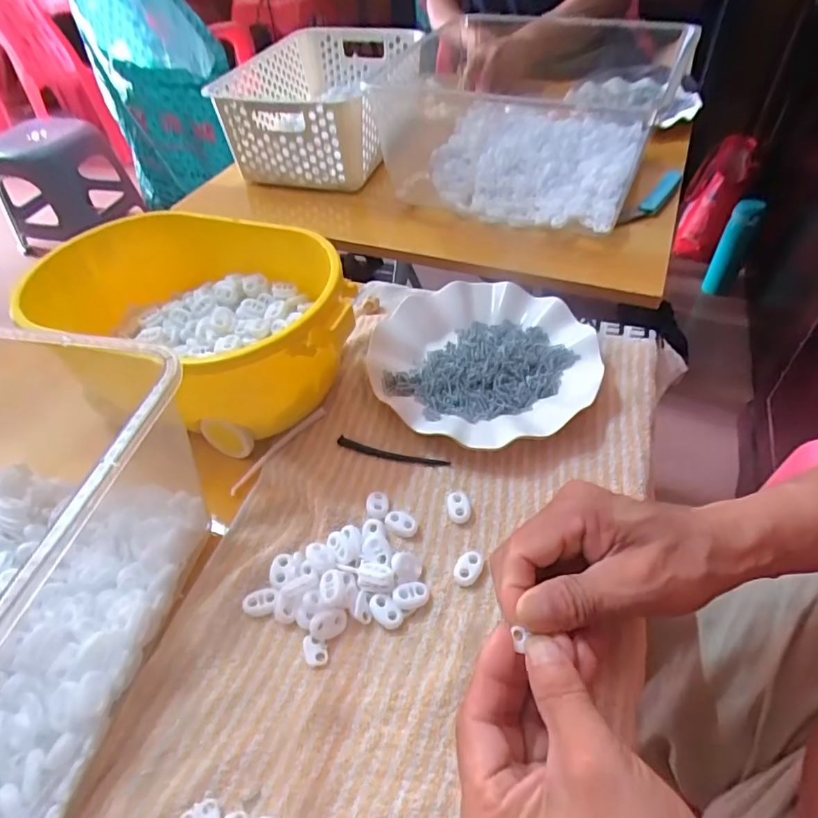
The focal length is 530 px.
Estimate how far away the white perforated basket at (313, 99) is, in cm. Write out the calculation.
Opposite edges: (243, 177), (421, 33)
Real size ≈ 32.2 cm
Size in the image = √((421 − 243)² + (177 − 33)²) = 229 px
Depth = focal length × real size / size in the image = 530 × 32.2 / 229 = 74.5 cm
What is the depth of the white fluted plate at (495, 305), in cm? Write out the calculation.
Opposite edges: (366, 365), (603, 365)
Real size ≈ 19.7 cm
Size in the image = 603 − 366 = 237 px
Depth = focal length × real size / size in the image = 530 × 19.7 / 237 = 44.1 cm
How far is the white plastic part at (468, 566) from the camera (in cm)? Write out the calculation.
Opposite edges: (468, 551), (468, 587)
Real size ≈ 2.2 cm
Size in the image = 587 − 551 = 36 px
Depth = focal length × real size / size in the image = 530 × 2.2 / 36 = 32.4 cm
